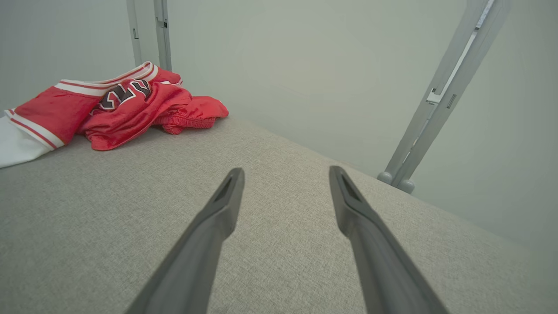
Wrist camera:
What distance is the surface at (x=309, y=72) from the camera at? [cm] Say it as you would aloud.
Sixty-six centimetres
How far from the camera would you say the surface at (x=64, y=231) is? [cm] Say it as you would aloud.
Twenty-one centimetres
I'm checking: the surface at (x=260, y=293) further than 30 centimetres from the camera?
No
